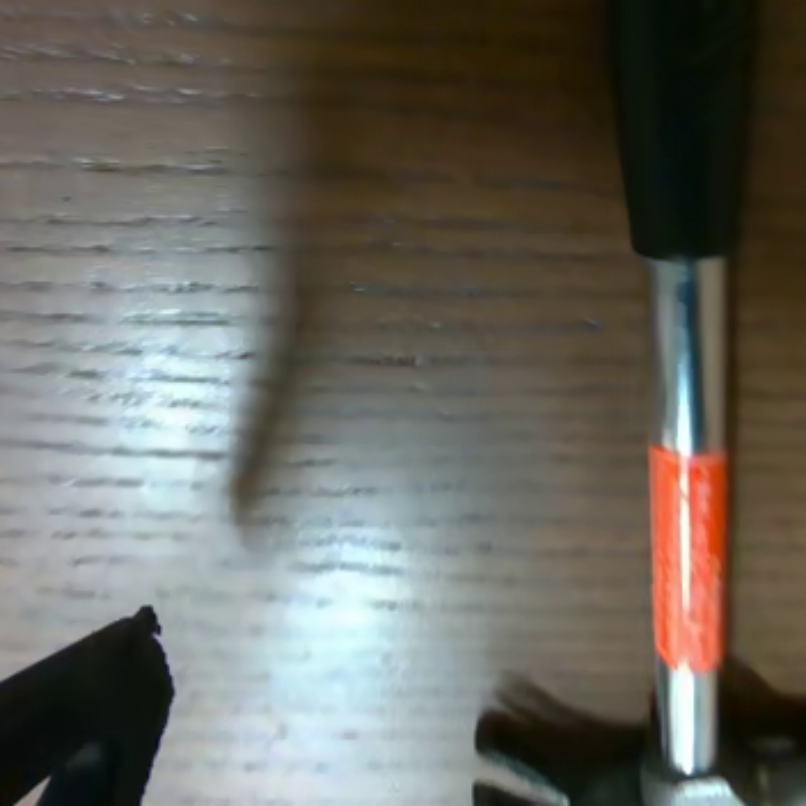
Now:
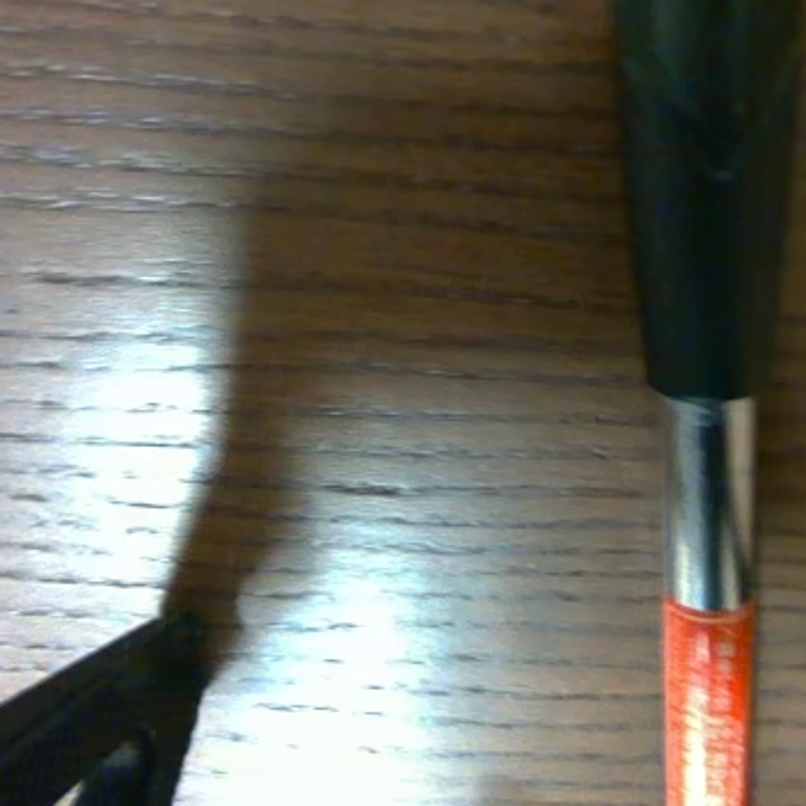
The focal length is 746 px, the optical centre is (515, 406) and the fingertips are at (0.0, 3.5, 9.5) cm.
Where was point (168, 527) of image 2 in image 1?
[209, 398]
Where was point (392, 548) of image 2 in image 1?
[409, 416]
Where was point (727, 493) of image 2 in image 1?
[702, 343]
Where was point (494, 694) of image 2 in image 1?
[500, 555]
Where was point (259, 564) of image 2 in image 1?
[291, 432]
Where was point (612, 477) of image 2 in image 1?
[606, 343]
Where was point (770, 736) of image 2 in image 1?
[747, 586]
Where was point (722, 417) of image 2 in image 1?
[697, 274]
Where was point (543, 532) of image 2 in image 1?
[545, 397]
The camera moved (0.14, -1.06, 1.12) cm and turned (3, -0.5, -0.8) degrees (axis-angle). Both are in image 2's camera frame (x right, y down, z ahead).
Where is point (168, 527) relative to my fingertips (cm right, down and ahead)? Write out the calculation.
In image 1: (209, 398)
Lens distortion: small
With the camera's turn undone = (209, 398) rotated by (-3, 0.5, 0.8) degrees = (216, 433)
Parallax in y = 433 - 527 = -94 px
Pixels from centre = 433 - 406 = 27 px
Depth = (focal length * move down - pixels from centre * move ahead) / parallax = (746 * (-1.06) - 27 * 1.12) / (-94) = (-790.76 - 30.24) / (-94) = -821 / (-94) = 8.7 cm
Right of the camera = (x - centre x) * depth / focal length = (168 - 515) * 8.7 / 746 = -4.0 cm
Down from the camera = (y - centre y) * depth / focal length = (527 - 406) * 8.7 / 746 = 1.4 cm
From the fingertips = (right, down, depth) - fingertips = (-4.0, 1.4, 8.7) - (0.0, 3.5, 9.5) = (-4.0, -2.1, -0.8) cm
Between the fingers? no
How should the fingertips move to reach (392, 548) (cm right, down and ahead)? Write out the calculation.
In image 1: (409, 416)
Lens distortion: small
With the camera's turn undone = (409, 416) rotated by (-3, 0.5, 0.8) degrees = (415, 454)
Parallax in y = 454 - 548 = -94 px
Pixels from centre = 454 - 406 = 48 px
Depth = (focal length * move down - pixels from centre * move ahead) / parallax = (746 * (-1.06) - 48 * 1.12) / (-94) = (-790.76 - 53.76) / (-94) = -844.52 / (-94) = 9.0 cm
Right of the camera = (x - centre x) * depth / focal length = (392 - 515) * 9.0 / 746 = -1.5 cm
Down from the camera = (y - centre y) * depth / focal length = (548 - 406) * 9.0 / 746 = 1.7 cm
From the fingertips = (right, down, depth) - fingertips = (-1.5, 1.7, 9.0) - (0.0, 3.5, 9.5) = (-1.5, -1.8, -0.5) cm
Between the fingers? no
